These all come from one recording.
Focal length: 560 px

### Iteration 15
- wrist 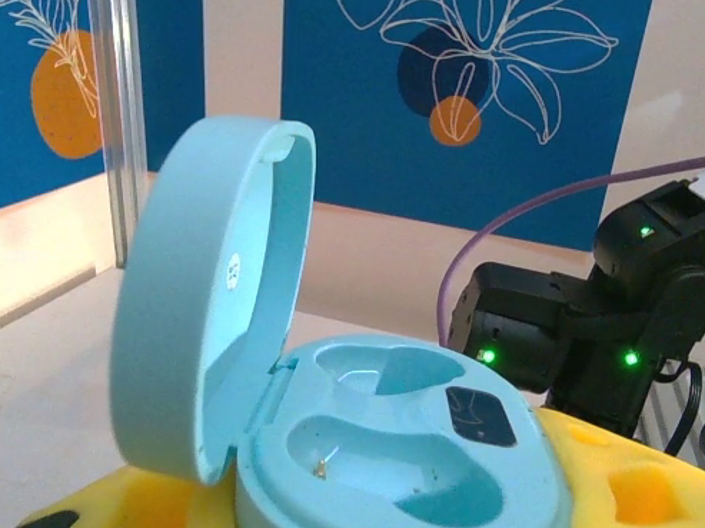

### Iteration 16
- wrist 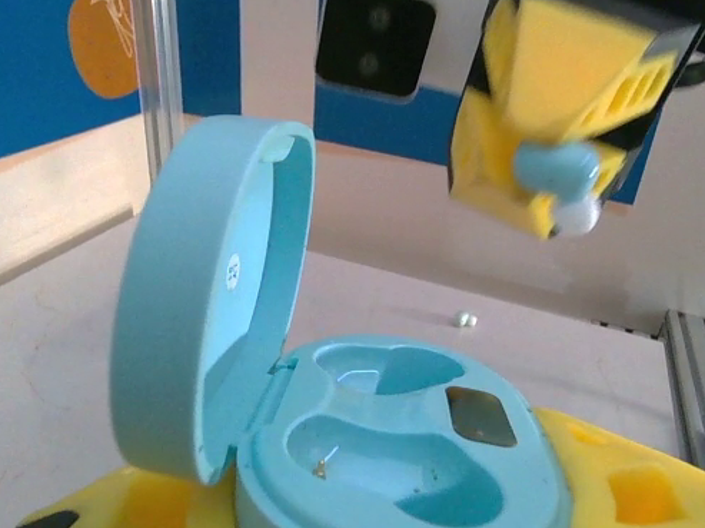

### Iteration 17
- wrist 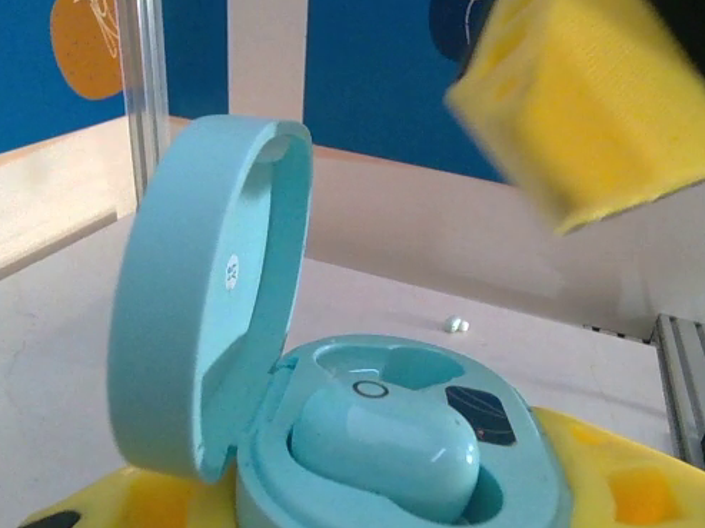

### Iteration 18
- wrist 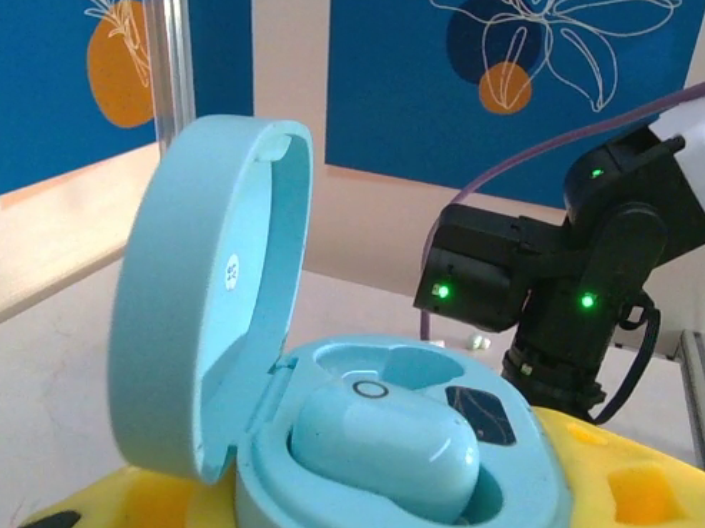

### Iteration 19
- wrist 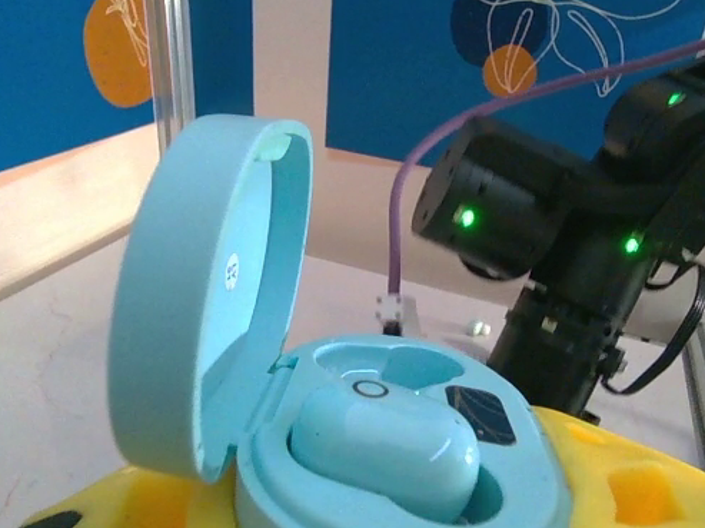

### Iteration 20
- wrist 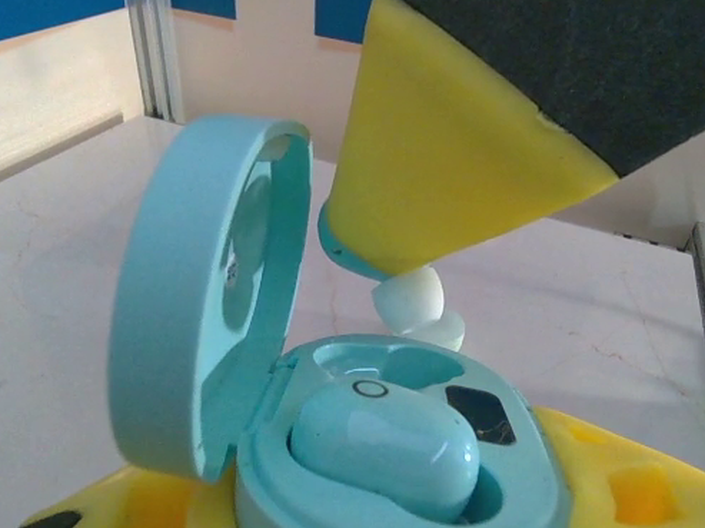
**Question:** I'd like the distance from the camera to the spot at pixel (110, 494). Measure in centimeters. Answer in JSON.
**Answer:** {"result_cm": 6.9}

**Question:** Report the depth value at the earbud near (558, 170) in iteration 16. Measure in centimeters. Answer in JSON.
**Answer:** {"result_cm": 13.0}

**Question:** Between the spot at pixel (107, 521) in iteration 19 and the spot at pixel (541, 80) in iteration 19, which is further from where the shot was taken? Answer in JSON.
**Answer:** {"result": "spot at pixel (541, 80) in iteration 19"}

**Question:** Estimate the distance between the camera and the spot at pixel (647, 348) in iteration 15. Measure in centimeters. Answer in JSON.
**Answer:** {"result_cm": 29.7}

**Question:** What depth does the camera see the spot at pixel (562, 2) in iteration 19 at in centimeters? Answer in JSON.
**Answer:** {"result_cm": 57.5}

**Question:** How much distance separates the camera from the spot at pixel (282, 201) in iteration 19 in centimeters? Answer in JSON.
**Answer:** {"result_cm": 9.2}

